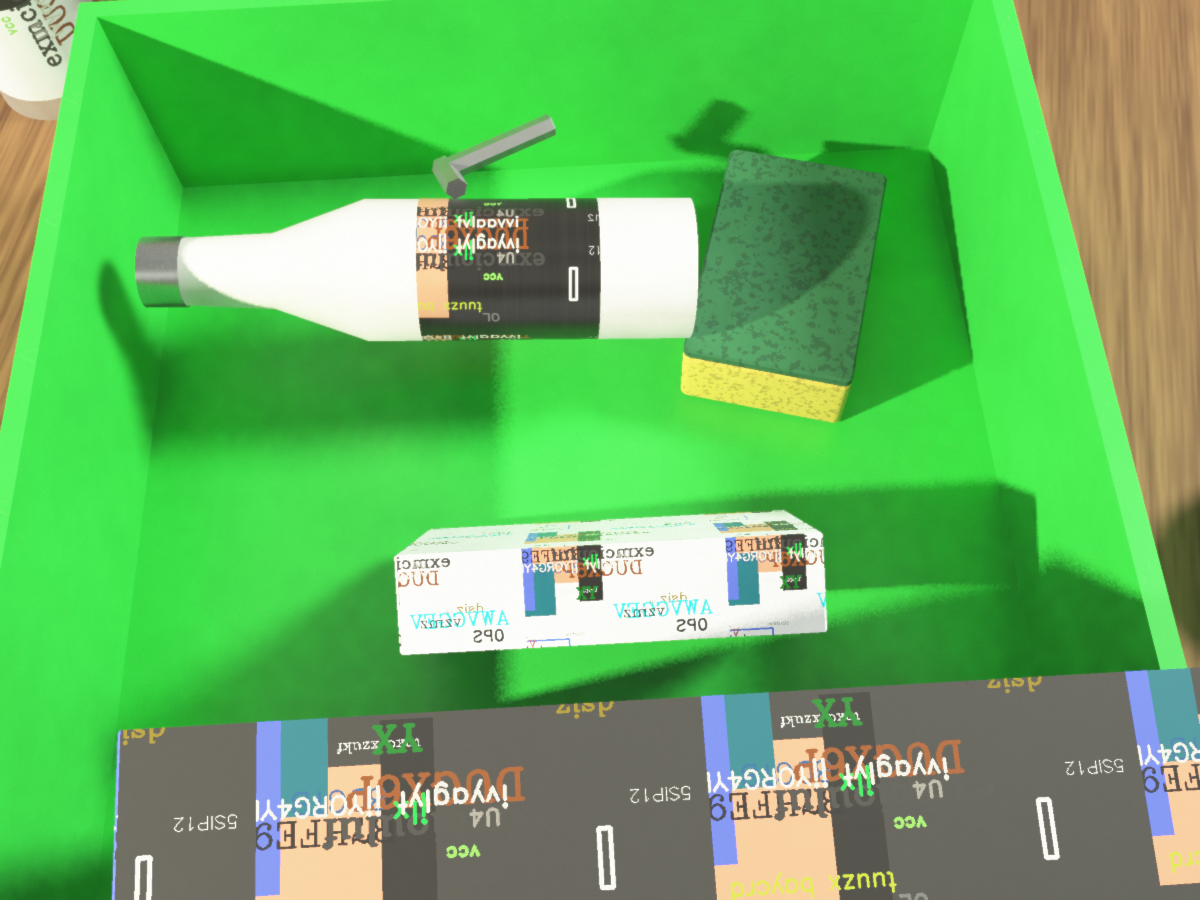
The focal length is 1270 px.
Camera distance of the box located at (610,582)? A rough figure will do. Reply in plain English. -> Somewhere near 0.46 m.
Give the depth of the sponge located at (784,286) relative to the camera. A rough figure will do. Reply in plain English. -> About 0.57 m from the camera.
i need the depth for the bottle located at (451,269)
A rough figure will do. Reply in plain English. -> About 0.52 m.
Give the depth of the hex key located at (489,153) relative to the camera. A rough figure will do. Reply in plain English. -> It's about 0.55 m away.
